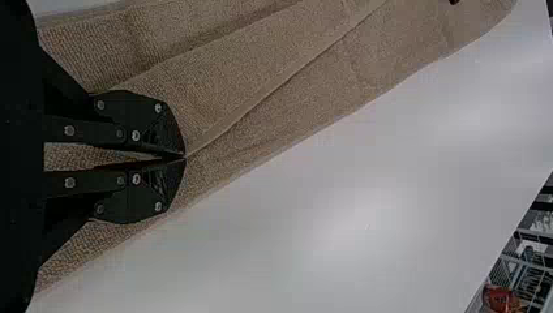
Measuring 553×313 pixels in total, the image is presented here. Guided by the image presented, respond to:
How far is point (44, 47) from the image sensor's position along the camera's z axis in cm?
17.3

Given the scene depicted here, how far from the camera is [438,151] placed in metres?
0.41

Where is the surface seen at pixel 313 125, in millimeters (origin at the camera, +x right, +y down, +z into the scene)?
(32, -29, 276)

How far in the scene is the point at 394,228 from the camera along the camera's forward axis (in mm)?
358

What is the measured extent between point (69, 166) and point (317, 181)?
0.21m

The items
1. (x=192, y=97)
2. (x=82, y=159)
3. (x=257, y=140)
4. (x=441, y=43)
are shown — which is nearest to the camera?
(x=82, y=159)

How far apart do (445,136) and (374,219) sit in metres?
0.19

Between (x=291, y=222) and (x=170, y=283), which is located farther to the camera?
(x=291, y=222)

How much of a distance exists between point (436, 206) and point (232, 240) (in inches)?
12.22

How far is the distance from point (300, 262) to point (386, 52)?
0.851 ft

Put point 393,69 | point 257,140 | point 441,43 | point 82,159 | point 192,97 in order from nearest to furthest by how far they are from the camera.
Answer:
point 82,159
point 192,97
point 257,140
point 393,69
point 441,43

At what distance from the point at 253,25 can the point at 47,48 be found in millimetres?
146

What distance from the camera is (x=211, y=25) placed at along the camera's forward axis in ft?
0.76

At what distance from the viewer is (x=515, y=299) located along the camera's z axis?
4.212 feet

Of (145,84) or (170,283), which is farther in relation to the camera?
(170,283)

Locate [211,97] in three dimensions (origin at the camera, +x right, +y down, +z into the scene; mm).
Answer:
(-54, -46, 221)

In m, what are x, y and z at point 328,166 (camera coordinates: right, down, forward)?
(0.050, 0.012, 0.302)

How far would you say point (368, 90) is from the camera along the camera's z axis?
0.32m

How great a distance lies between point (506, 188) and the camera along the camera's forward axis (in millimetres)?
523

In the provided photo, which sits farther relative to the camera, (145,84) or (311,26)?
(311,26)

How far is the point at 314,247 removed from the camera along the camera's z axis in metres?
0.29

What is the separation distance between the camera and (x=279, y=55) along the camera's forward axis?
256mm

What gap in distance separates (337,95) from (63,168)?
0.24 m
